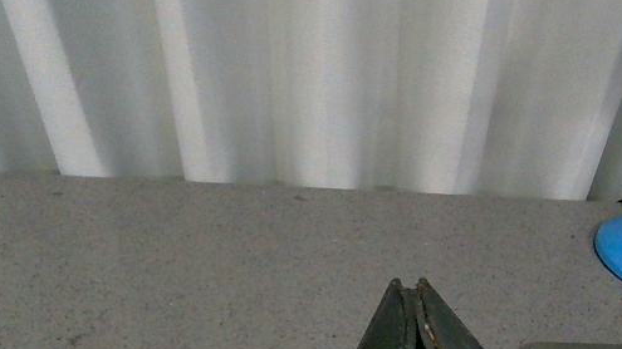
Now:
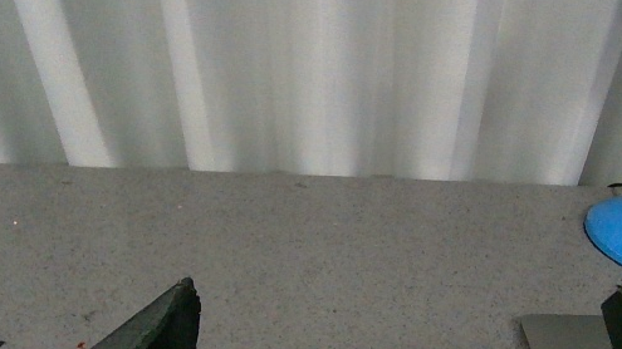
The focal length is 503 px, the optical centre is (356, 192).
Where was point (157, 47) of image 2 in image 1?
[152, 53]
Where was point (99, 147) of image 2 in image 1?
[92, 156]
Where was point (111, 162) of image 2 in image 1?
[103, 171]
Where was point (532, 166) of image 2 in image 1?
[539, 180]
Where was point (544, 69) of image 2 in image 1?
[554, 80]
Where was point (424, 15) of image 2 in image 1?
[430, 24]
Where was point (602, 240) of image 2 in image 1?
[613, 260]
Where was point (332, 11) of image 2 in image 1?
[334, 19]
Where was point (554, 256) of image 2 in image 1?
[564, 277]
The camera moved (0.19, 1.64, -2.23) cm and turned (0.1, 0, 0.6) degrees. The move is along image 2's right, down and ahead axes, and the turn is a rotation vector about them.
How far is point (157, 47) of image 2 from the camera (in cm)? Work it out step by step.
Match in image 1: (152, 53)
Lens distortion: small
Without the rotation = (152, 53) rotated by (-0.1, 0, -0.6) degrees = (151, 56)
Parallax in y = 56 − 47 = 9 px, too small to triangulate
Depth ≈ 58.5 cm
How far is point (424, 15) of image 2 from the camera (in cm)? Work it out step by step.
Match in image 1: (430, 24)
Lens distortion: small
Without the rotation = (430, 24) rotated by (-0.1, 0, -0.6) degrees = (428, 24)
Parallax in y = 24 − 15 = 9 px, too small to triangulate
Depth ≈ 53.9 cm
